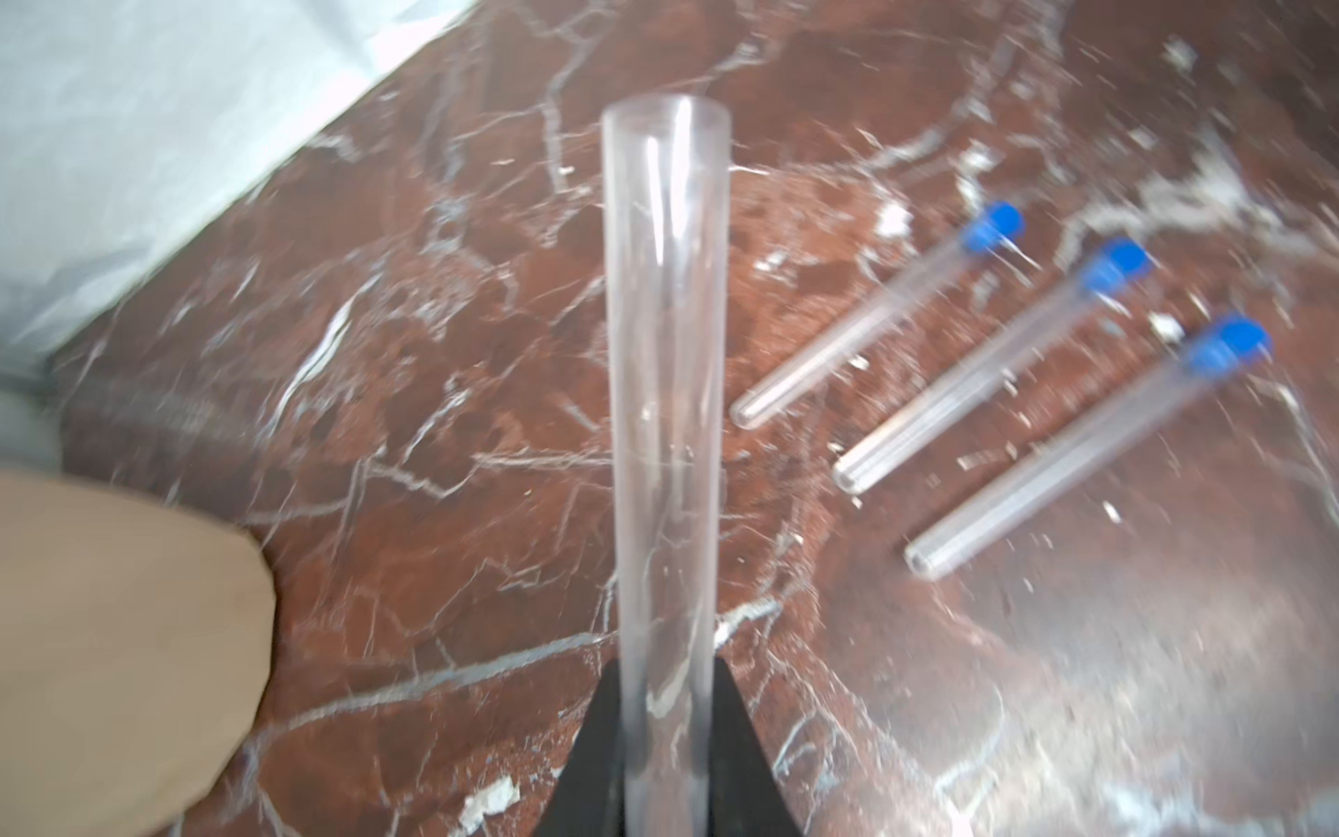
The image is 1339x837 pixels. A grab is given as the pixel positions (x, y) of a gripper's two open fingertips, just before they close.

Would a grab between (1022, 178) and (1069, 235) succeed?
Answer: No

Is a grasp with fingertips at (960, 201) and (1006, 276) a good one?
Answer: Yes

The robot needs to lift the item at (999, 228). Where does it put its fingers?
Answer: [[955, 213], [1000, 271]]

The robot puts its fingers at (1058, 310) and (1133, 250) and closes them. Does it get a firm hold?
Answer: No

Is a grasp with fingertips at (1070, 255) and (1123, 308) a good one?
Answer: Yes

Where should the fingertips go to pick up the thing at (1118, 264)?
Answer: [[1068, 248], [1132, 310]]

